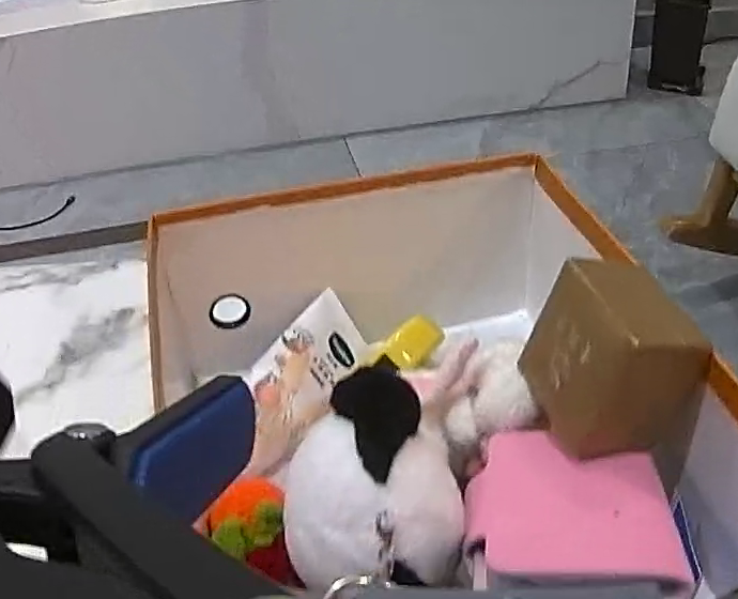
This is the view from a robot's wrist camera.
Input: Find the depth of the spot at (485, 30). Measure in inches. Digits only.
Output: 56.7
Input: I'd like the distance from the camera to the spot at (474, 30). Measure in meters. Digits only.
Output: 1.437
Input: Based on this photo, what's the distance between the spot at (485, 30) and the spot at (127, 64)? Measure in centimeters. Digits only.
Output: 66.7
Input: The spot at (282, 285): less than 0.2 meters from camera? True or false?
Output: False.
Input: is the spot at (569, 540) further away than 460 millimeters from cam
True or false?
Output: False.
